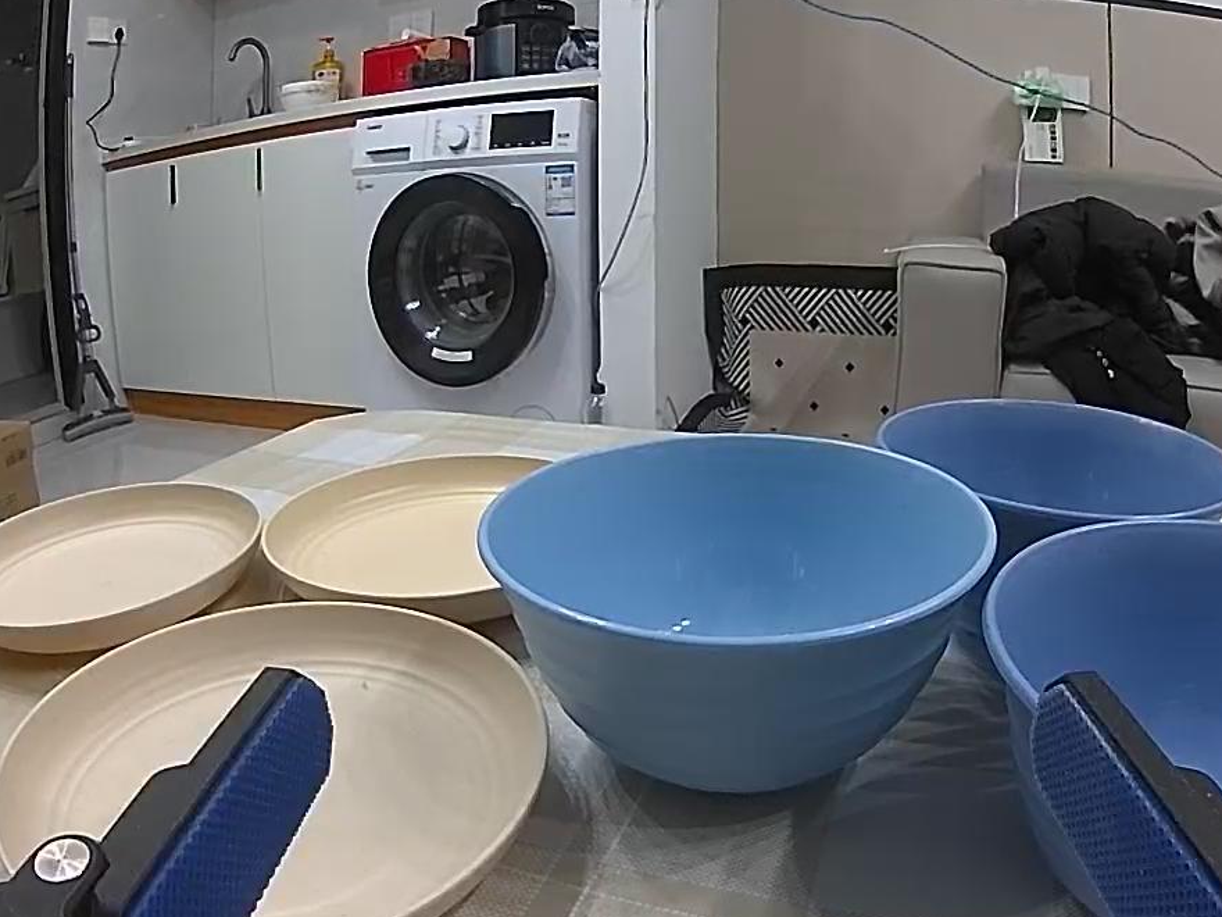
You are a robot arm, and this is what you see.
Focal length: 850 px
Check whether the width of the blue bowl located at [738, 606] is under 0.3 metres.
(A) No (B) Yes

B

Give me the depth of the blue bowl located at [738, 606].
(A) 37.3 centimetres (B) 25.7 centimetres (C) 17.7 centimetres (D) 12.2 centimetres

A

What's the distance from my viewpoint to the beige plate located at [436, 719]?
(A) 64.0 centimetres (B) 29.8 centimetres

B

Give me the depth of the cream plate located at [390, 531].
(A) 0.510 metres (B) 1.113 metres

A

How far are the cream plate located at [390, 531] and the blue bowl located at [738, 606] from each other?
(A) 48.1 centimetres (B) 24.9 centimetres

B

